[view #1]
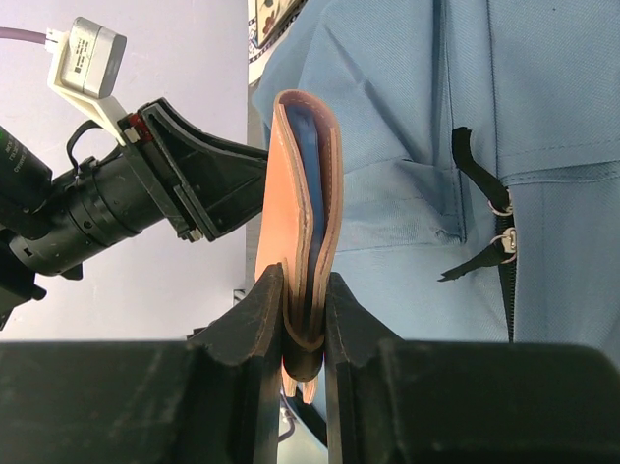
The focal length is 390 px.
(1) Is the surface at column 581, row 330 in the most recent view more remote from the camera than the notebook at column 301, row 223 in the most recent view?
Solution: yes
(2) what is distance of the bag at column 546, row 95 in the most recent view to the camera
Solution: 17.4cm
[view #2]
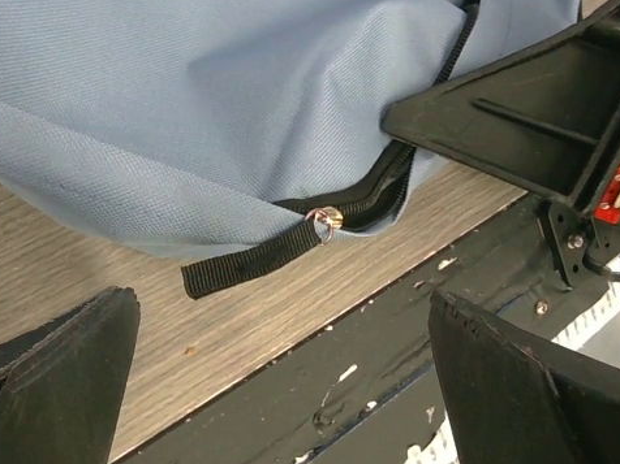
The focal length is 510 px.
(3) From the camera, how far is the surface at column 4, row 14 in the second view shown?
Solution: 17.9cm
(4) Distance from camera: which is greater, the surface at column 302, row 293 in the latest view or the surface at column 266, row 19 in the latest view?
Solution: the surface at column 302, row 293 in the latest view
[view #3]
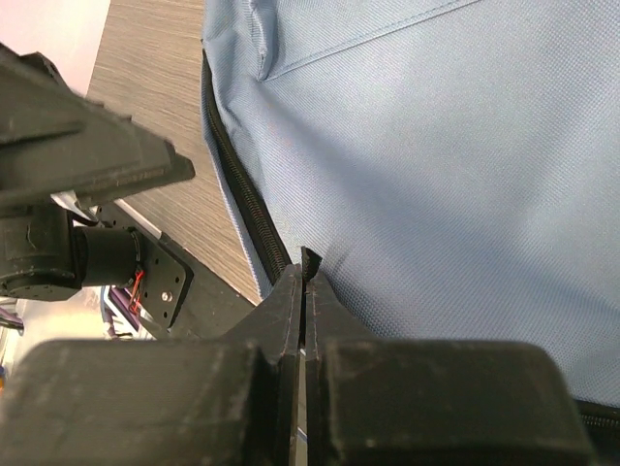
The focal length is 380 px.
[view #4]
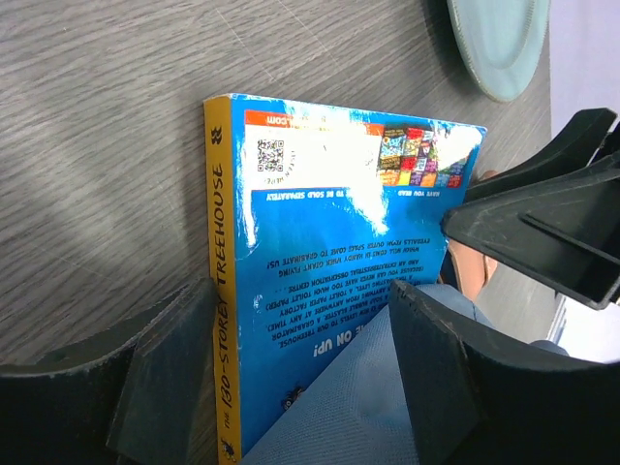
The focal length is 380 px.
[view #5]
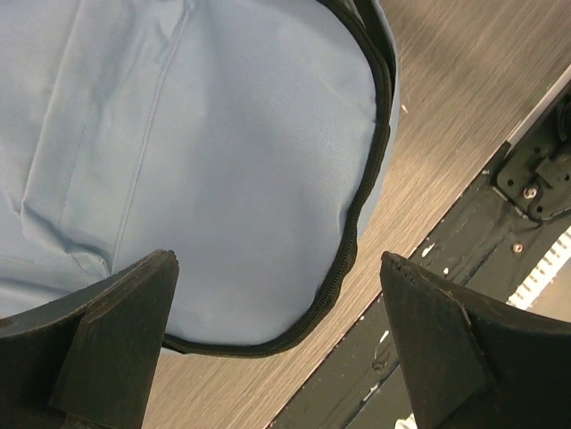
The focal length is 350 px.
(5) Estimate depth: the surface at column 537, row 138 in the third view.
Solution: 20.4cm
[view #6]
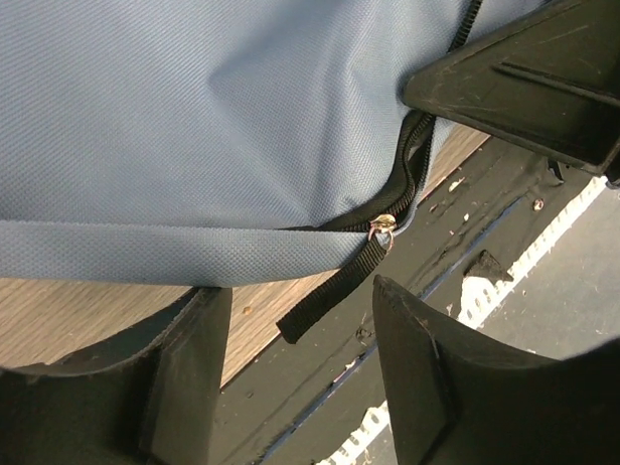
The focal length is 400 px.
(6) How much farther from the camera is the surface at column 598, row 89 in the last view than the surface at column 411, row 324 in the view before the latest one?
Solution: 2.1cm
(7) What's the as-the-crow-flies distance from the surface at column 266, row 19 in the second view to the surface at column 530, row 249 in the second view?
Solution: 24.4cm
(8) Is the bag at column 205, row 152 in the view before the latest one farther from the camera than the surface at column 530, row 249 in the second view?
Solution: no
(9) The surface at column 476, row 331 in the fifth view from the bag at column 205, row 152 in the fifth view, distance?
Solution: 21.4cm
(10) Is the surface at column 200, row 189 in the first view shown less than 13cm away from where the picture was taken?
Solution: no
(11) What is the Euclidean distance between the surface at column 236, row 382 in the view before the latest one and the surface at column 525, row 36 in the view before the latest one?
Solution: 43.0cm
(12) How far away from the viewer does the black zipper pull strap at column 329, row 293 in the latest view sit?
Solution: 14.3cm
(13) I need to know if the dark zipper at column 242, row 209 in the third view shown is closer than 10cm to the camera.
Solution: no
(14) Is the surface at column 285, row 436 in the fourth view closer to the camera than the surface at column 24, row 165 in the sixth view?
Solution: no
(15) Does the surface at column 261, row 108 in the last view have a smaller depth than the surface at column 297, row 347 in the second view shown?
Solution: yes
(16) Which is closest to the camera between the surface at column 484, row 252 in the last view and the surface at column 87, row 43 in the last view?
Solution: the surface at column 87, row 43 in the last view
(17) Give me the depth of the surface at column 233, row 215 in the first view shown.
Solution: 28.5cm
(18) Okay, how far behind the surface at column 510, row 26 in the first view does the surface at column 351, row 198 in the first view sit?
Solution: 5.9cm
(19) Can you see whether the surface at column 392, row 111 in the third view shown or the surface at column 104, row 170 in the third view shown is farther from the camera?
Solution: the surface at column 392, row 111 in the third view shown
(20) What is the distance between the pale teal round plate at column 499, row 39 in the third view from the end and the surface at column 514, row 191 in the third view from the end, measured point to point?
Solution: 19.3cm
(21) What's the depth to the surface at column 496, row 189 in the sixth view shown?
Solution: 29.9cm
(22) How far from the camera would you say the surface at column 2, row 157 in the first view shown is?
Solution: 21.8cm
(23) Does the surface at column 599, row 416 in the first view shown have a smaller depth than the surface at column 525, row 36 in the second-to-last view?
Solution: yes
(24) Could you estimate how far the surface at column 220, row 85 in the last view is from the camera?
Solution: 15.3cm
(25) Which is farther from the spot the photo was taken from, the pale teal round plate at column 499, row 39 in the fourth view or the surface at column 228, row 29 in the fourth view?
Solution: the pale teal round plate at column 499, row 39 in the fourth view
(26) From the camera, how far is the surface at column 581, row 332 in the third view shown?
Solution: 18.3cm
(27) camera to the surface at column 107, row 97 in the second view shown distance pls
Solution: 19.6cm
